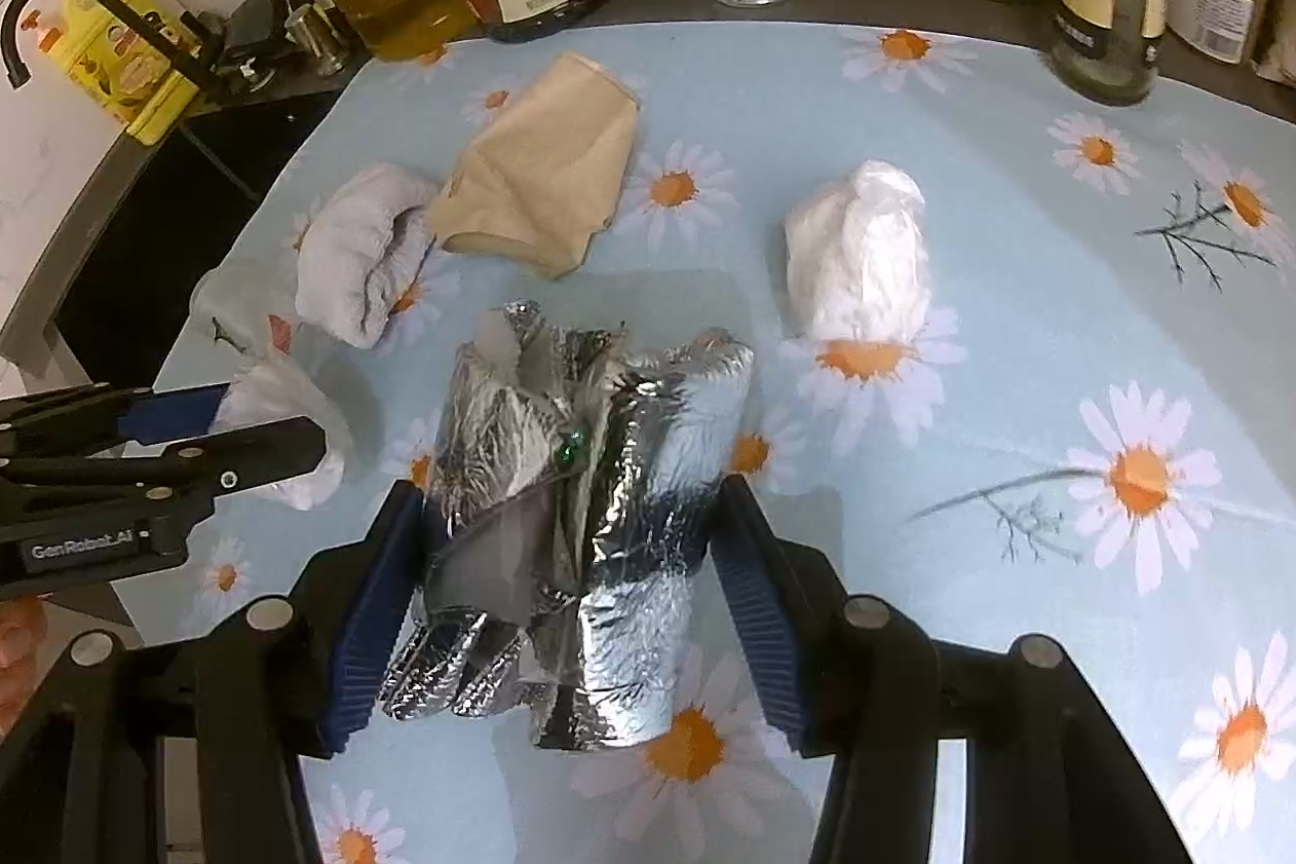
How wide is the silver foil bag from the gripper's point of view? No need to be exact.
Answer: 5 centimetres
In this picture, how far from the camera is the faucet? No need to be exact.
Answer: 59 centimetres
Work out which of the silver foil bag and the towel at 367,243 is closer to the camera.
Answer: the silver foil bag
